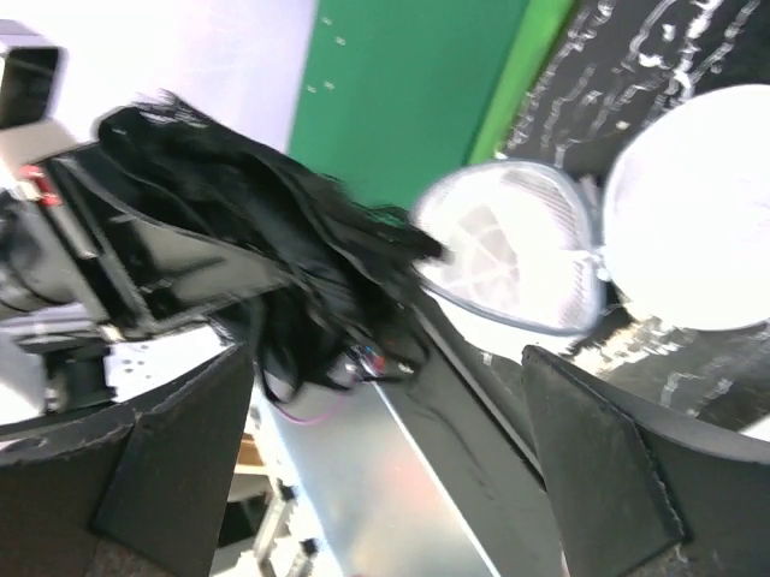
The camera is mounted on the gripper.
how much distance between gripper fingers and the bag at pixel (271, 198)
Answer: 4.5in.
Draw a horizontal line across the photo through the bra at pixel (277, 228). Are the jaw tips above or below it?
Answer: Below.
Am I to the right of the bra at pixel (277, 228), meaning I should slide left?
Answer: Yes.
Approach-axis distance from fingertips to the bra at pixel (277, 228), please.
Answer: 3.4in.
